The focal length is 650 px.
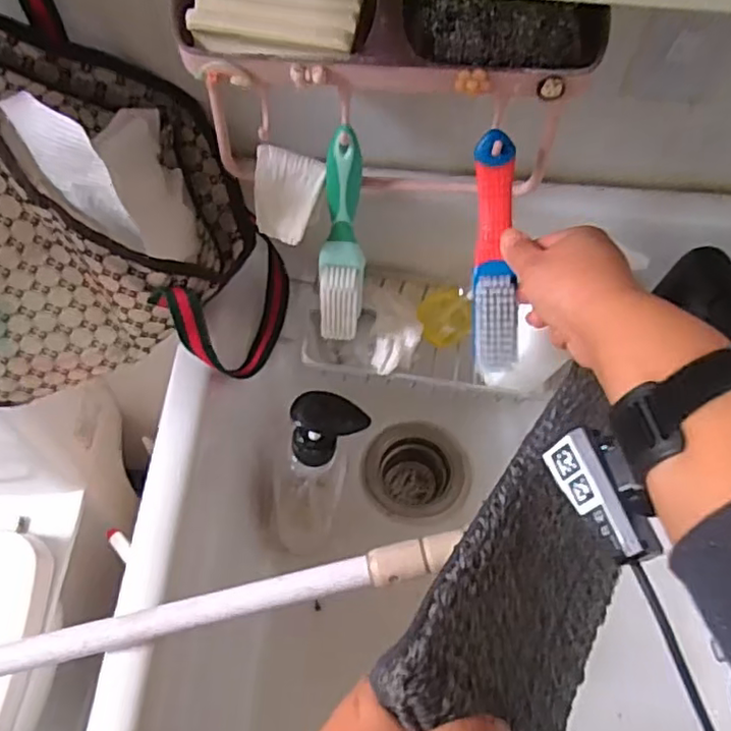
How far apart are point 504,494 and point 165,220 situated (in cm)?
33.1

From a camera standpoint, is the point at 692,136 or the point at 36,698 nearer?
the point at 692,136

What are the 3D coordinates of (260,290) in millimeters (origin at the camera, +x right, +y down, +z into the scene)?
(-92, -65, 569)

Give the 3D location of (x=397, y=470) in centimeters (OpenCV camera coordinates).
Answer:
(3.9, 12.9, 79.8)

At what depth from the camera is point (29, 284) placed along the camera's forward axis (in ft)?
1.602

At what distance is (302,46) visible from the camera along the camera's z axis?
36.8 centimetres

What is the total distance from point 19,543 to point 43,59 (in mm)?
570

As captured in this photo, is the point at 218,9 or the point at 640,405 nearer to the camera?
the point at 640,405

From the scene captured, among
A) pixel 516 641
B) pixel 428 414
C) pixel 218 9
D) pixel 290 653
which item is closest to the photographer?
pixel 516 641

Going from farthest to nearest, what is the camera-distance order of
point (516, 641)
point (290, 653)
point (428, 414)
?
point (428, 414), point (290, 653), point (516, 641)

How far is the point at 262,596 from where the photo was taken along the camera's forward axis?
397 mm

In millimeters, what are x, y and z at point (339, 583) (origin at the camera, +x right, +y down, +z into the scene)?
(-16, 134, 399)

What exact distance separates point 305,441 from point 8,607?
49.4cm

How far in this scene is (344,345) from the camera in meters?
0.597

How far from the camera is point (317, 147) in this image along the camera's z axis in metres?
0.448

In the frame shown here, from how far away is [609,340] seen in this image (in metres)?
0.309

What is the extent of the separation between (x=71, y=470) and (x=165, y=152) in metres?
0.512

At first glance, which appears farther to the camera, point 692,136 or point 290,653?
point 290,653

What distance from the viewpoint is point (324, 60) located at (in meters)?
0.370

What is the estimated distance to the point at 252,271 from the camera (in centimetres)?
56.6

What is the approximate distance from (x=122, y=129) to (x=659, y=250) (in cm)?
43.9

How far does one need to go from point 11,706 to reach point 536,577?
2.208ft

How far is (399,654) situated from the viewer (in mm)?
269
